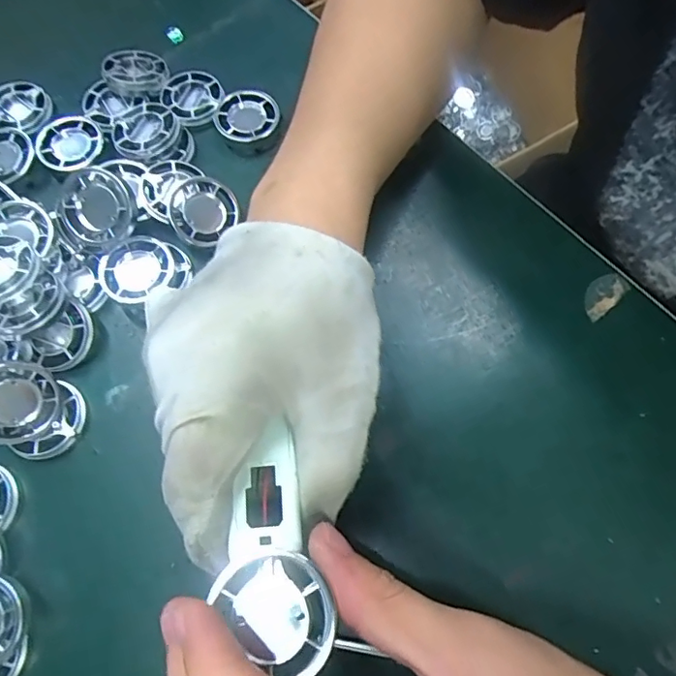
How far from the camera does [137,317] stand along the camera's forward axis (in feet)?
0.988

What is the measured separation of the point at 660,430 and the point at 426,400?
0.375 ft

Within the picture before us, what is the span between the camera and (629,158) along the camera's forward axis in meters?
0.310

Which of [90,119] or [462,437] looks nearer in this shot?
[462,437]

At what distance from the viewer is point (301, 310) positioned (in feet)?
0.599

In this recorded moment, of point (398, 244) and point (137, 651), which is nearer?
point (137, 651)

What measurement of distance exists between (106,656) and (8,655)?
0.039 metres

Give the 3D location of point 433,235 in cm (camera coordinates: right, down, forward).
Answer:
(5.5, -5.9, 31.5)

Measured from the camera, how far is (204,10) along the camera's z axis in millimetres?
369

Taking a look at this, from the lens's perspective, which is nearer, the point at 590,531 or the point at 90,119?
the point at 590,531

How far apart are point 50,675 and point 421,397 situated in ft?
0.685

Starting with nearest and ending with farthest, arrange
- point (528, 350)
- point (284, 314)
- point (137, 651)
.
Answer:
1. point (284, 314)
2. point (137, 651)
3. point (528, 350)

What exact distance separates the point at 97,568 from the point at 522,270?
0.265 meters

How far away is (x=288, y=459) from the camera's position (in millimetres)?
189

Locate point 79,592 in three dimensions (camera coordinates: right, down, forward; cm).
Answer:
(-12.0, 11.8, 25.4)

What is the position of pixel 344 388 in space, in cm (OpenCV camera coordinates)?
(0.2, 1.7, 18.8)

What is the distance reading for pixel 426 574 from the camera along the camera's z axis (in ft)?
0.799

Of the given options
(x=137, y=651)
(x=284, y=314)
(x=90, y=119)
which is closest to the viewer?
(x=284, y=314)

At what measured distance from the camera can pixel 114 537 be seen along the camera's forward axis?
10.28 inches

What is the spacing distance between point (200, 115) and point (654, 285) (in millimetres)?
297

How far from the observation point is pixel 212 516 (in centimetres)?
16.9

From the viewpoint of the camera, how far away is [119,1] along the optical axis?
384mm

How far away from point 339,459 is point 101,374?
0.161 m
